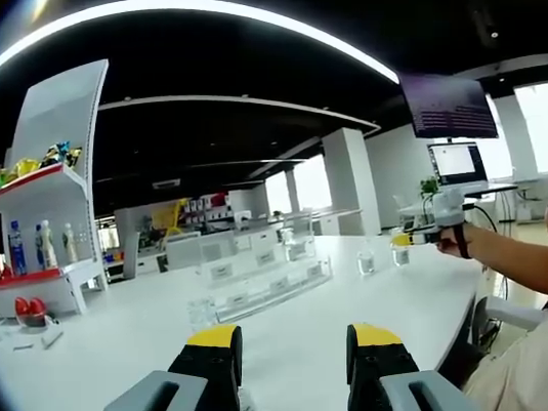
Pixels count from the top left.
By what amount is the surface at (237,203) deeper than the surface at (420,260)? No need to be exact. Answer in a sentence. The camera's distance to the surface at (237,203) is greater than its distance to the surface at (420,260) by 539 cm.
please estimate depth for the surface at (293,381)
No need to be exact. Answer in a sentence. Looking through the camera, the surface at (293,381) is about 20 cm away.
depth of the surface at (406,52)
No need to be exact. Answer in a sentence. Looking through the camera, the surface at (406,52) is about 206 cm away.
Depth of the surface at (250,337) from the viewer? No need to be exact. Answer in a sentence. The camera sees the surface at (250,337) at a depth of 32 cm.
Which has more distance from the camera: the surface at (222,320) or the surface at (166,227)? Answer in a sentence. For the surface at (166,227) versus the surface at (222,320), the deeper object is the surface at (166,227).
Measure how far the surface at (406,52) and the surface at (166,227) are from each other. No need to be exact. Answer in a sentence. The direct distance between the surface at (406,52) and the surface at (166,227) works out to 402 cm.
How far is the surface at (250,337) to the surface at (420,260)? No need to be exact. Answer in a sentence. In the real scene, the surface at (250,337) and the surface at (420,260) are separated by 50 cm, point to point.
